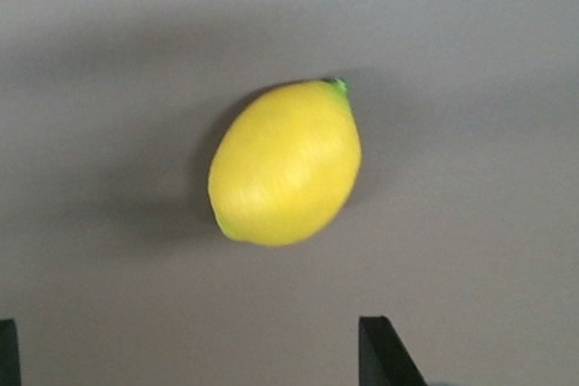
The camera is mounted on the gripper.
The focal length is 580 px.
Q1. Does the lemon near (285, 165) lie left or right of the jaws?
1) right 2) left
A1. 1)

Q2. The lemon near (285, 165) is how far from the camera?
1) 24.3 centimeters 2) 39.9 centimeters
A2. 1)

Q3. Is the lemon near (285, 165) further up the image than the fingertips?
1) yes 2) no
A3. 1)

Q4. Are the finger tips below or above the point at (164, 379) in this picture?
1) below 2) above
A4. 2)

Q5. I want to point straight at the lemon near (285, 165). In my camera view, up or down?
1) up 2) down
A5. 1)

